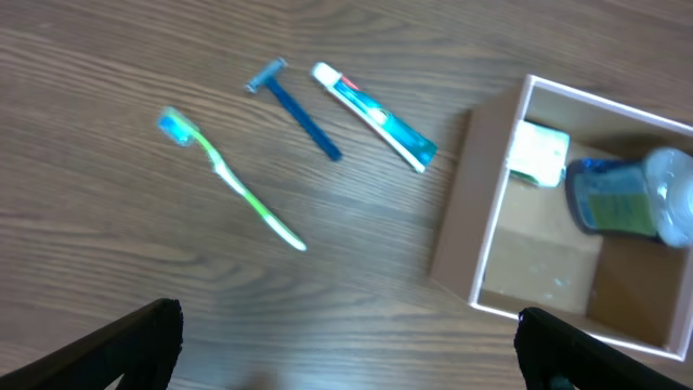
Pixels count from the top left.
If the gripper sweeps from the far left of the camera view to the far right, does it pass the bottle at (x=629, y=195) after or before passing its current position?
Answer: After
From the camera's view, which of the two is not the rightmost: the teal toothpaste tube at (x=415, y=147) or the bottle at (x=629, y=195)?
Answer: The teal toothpaste tube
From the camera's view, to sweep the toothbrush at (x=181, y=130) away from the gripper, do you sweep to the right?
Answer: No
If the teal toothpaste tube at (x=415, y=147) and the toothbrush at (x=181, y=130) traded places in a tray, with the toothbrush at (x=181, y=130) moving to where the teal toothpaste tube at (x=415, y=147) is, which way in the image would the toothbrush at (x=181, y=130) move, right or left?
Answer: Right
